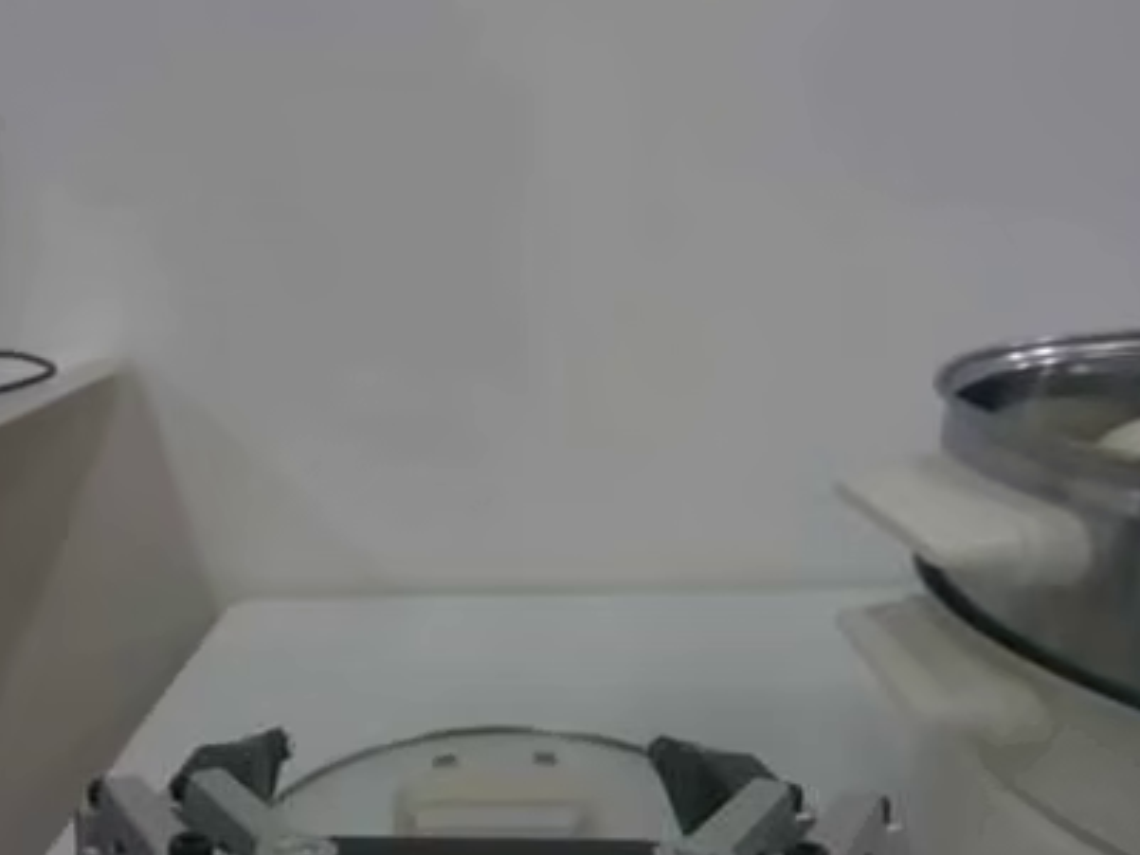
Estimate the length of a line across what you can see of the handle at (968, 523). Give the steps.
True size ≈ 8.4 cm
Edge pixels: (861, 477), (1083, 573)
Size in the image = √((1083 − 861)² + (573 − 477)²) = 242 px
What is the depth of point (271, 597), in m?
0.759
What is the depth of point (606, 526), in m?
0.711
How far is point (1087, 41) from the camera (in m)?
0.585
